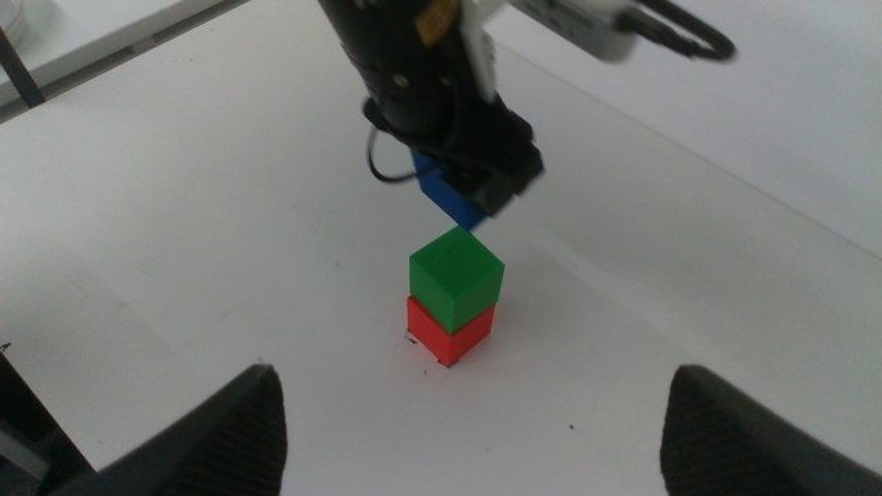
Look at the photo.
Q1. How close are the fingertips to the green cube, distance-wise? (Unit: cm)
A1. About 31.9 cm.

